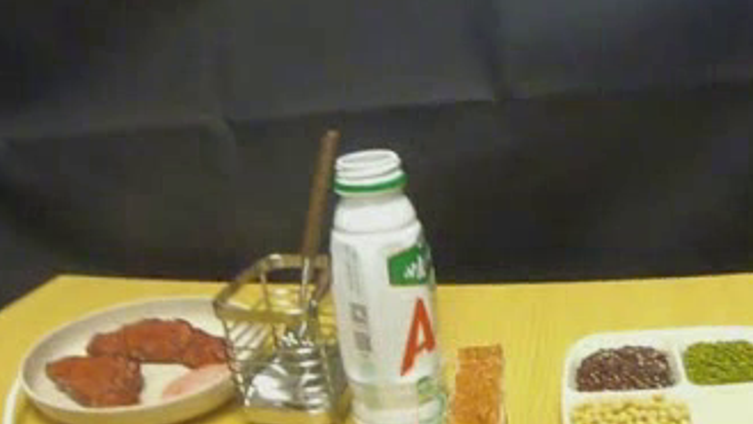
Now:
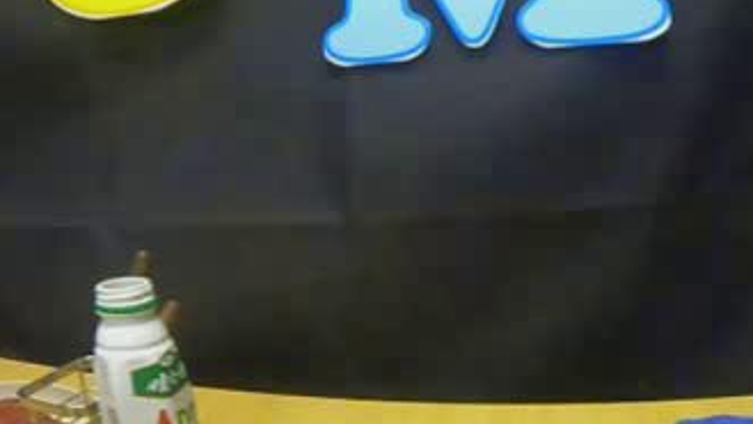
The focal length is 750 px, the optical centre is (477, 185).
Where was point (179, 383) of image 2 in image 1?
[429, 268]
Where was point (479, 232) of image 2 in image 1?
[634, 110]
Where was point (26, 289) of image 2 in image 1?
[127, 199]
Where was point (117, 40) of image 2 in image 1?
out of view
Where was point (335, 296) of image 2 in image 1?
[486, 180]
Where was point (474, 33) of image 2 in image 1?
out of view
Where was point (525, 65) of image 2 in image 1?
out of view
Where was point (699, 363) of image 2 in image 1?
out of view
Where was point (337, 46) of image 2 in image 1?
out of view
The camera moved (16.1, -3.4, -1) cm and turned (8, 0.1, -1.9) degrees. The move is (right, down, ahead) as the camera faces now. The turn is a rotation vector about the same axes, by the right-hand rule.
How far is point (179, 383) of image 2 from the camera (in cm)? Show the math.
Match in image 1: (429, 268)
Lens distortion: too large to triangulate
Estimated depth ~ 44.2 cm
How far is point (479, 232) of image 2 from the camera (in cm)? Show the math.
Match in image 1: (634, 110)
Lens distortion: too large to triangulate
Estimated depth ~ 77.7 cm
